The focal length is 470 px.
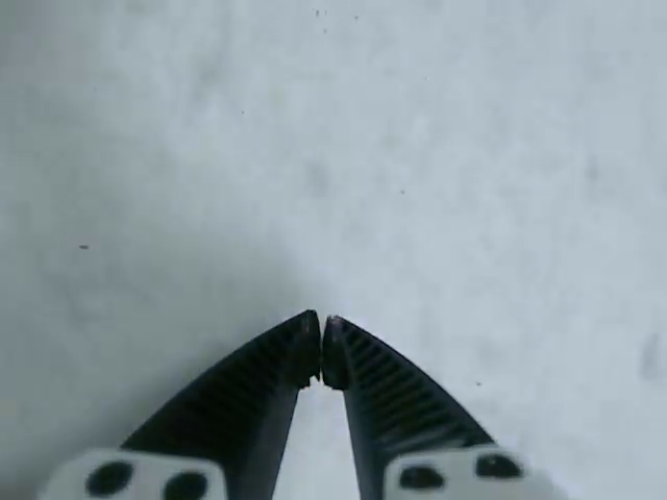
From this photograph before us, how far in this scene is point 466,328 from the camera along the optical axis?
0.594 feet

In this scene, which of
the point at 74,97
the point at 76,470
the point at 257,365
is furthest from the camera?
the point at 74,97

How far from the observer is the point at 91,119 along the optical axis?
15.1 centimetres

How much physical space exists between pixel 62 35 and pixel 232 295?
9.9 cm

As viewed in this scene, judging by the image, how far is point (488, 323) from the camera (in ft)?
0.602

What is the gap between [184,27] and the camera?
0.520 feet

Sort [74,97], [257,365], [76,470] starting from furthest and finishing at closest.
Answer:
1. [74,97]
2. [257,365]
3. [76,470]

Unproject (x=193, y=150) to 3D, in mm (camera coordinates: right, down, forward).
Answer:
(-50, -33, 158)

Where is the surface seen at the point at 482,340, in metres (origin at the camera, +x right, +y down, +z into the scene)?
(0.054, 0.035, 0.183)

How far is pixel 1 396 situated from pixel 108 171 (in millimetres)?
76

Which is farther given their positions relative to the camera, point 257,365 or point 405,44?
point 405,44

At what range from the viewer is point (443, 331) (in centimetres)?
17.9

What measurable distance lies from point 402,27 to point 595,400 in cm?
16.8

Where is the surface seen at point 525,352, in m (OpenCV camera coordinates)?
(0.072, 0.041, 0.187)

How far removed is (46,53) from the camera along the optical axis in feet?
0.487

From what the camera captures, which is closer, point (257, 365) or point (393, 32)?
point (257, 365)

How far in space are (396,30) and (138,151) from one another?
10.3 centimetres

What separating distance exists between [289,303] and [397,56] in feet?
0.327

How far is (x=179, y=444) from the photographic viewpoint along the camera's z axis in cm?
8.6

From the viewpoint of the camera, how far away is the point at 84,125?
0.493 ft

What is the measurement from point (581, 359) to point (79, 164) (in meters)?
0.200

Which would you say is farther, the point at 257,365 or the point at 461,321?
the point at 461,321

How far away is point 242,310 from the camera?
15.9cm
